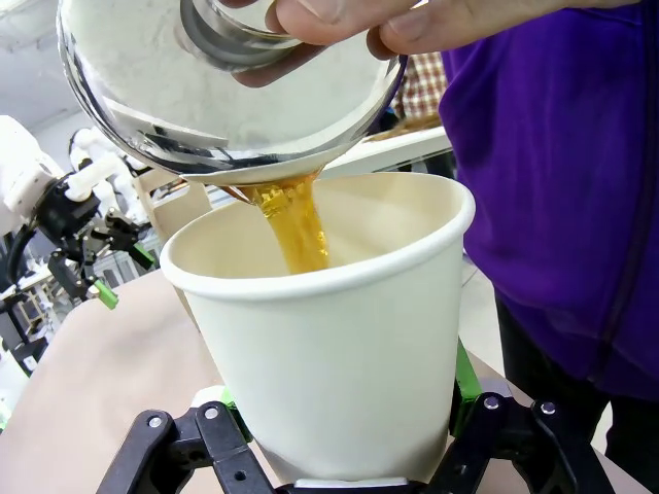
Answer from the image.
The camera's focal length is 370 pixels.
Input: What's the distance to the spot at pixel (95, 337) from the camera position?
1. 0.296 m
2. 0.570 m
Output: 2. 0.570 m
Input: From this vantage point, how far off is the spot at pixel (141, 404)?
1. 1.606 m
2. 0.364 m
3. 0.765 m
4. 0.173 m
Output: 2. 0.364 m
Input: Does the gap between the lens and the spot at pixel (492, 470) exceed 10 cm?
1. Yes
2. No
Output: 1. Yes
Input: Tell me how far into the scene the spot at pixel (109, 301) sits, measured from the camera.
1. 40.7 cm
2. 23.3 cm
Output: 1. 40.7 cm
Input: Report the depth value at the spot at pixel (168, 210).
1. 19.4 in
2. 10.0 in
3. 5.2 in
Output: 1. 19.4 in
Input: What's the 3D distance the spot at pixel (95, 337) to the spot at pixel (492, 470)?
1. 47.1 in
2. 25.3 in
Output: 2. 25.3 in
